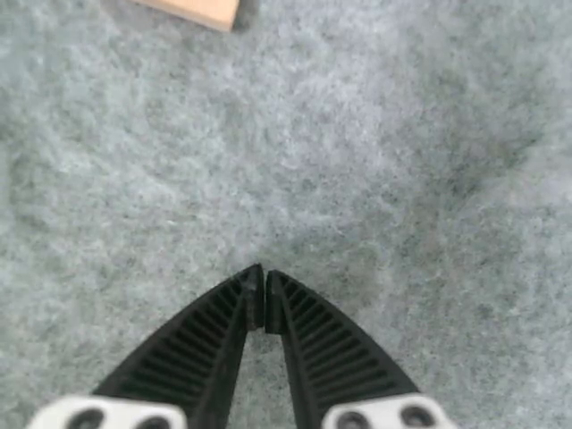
Which sits further from the lens, point (71, 407) or point (95, 289)?
A: point (71, 407)
B: point (95, 289)
=> B
Of point (33, 158) and point (336, 321), which has the smaller depth?
A: point (33, 158)
B: point (336, 321)
=> B
What depth would a depth sensor at the camera report for the grey mat @ (402, 134)?
A: 13 cm
B: 28 cm
C: 57 cm
=> A
Has point (186, 304) got more than 8 cm of space between it and the camera?
A: Yes
B: No
=> A
